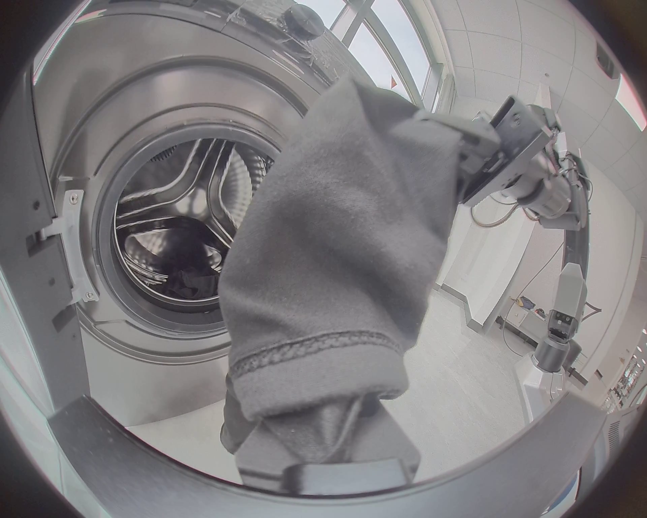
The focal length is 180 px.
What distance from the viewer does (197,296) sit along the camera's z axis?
31.0cm

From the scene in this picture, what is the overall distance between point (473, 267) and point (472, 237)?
1.291 ft

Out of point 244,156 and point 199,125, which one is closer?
point 199,125

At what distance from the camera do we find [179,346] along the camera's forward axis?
0.743ft

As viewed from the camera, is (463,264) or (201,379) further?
(463,264)

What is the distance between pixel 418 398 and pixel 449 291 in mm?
2189

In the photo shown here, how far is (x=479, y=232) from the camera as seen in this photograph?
170.9 centimetres

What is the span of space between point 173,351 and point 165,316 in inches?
2.66

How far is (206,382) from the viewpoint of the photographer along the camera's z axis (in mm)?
297

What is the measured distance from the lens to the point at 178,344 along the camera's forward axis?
0.734 feet

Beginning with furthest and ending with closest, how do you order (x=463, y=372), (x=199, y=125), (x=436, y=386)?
(x=463, y=372)
(x=436, y=386)
(x=199, y=125)

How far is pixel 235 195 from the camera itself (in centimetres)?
46.5

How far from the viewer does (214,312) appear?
30.1 cm

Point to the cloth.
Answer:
[337,270]

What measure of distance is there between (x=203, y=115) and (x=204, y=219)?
36.0 cm

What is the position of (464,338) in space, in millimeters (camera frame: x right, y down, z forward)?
(1188, 660, 1138)

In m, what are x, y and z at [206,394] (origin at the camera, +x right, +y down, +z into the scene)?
(-0.285, 0.330, 0.310)

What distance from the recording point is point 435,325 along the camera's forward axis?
121.1cm
